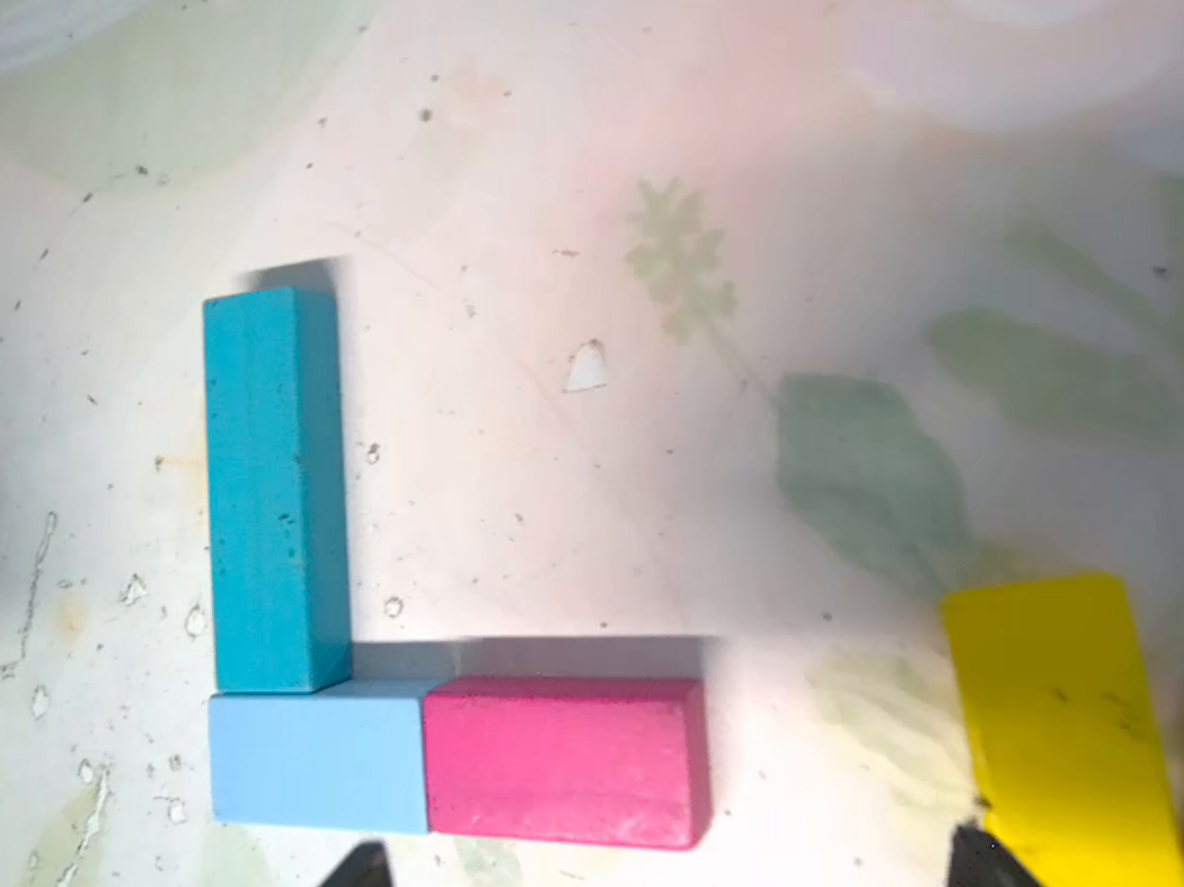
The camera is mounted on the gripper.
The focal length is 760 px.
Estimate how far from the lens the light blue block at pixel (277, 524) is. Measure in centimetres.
17.9
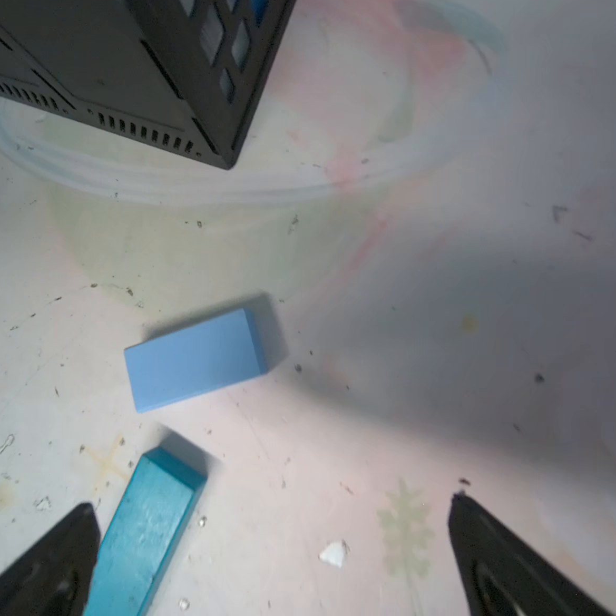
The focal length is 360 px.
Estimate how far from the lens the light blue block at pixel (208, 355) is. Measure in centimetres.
15.7
